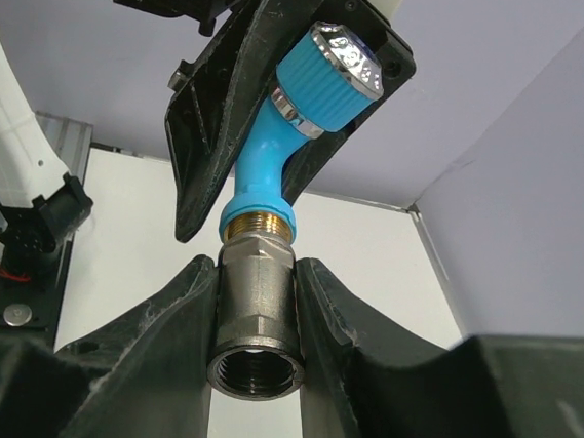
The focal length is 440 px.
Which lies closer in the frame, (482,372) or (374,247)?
(482,372)

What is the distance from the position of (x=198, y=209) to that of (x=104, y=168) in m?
0.604

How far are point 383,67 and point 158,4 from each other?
6.24 inches

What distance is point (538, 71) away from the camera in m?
0.817

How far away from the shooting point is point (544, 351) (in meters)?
0.035

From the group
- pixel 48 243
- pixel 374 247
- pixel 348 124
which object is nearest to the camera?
pixel 348 124

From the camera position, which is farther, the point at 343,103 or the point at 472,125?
the point at 472,125

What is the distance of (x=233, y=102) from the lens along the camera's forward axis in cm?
17.9

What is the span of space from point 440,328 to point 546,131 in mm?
398

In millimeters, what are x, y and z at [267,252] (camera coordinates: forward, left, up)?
(133, 8, -10)

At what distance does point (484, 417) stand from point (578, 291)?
0.809 m

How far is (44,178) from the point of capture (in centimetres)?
45.9

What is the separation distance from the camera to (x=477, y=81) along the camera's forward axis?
81.3cm

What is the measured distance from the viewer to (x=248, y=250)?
0.134 metres

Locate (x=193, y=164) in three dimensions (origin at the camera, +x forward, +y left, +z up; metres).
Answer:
(0.198, 0.045, 0.025)

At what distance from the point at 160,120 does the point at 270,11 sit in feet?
2.084

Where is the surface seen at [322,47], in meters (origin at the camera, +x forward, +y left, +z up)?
(0.157, -0.011, 0.061)

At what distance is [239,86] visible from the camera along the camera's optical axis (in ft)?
0.588

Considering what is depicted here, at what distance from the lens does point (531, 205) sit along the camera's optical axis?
803 millimetres

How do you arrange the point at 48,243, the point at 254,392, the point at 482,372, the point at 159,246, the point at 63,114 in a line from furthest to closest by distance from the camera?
the point at 63,114 > the point at 159,246 > the point at 48,243 > the point at 254,392 > the point at 482,372

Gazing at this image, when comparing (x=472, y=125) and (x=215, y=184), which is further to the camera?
(x=472, y=125)

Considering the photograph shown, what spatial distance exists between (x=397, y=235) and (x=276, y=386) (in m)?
0.865

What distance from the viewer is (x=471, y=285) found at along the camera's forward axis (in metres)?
0.889
